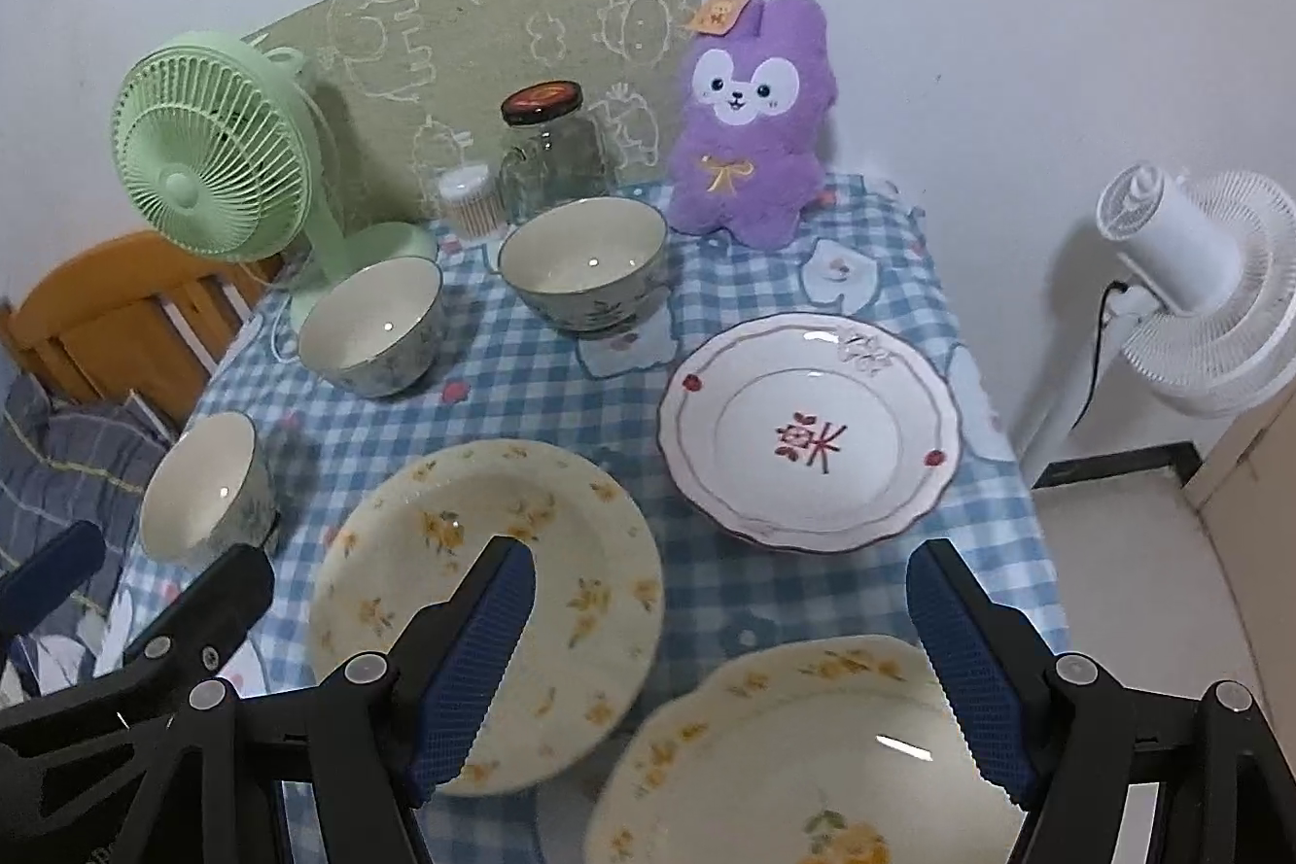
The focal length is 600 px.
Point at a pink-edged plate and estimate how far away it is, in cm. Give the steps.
Position in the image: (807, 431)
Endpoints: (659, 417), (958, 447)
Apparent size = sqrt((958 - 659)^2 + (447 - 417)^2) = 301 px
True size ≈ 17.5 cm
Distance = focal length * true size / apparent size = 600 * 17.5 / 301 = 34.9 cm
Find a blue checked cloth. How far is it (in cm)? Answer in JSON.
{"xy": [505, 378], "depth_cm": 42.8}
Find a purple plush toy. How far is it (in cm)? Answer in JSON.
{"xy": [748, 168], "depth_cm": 46.5}
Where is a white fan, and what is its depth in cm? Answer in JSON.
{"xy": [1222, 313], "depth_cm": 44.5}
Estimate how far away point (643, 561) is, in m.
0.291
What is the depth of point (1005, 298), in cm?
73.4
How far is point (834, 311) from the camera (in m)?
0.451
